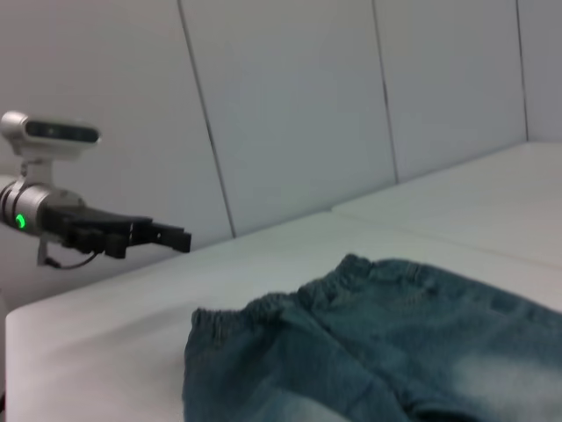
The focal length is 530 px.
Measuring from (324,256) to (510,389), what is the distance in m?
0.42

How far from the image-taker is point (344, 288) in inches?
25.62

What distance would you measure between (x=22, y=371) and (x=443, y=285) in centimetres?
50.2

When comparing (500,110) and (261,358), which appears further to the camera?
(500,110)

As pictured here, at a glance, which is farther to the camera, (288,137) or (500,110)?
(500,110)

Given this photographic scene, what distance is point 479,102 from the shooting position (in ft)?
3.99

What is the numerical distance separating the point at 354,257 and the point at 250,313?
0.604 ft

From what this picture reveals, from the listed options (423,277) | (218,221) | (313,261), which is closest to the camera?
(423,277)

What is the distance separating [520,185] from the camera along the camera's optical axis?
3.207ft

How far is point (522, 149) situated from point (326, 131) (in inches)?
19.41

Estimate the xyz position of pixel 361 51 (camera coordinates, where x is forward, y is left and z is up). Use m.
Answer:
(1.073, -0.149, 0.323)

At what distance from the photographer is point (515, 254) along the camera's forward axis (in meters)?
0.68

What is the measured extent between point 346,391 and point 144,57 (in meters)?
0.69

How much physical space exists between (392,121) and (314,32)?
254 mm

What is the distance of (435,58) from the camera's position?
1.15m

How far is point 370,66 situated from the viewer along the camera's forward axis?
3.566ft

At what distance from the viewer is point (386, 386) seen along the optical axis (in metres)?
0.41

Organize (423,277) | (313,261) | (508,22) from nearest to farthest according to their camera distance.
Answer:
(423,277) → (313,261) → (508,22)

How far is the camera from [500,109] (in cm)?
124.6

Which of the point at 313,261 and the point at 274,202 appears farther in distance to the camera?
the point at 274,202

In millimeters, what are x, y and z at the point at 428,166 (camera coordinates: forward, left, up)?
(1194, -316, 103)

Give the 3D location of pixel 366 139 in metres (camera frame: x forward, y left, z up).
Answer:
(1.116, -0.167, 0.153)

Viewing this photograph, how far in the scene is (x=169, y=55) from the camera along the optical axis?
92.2 centimetres
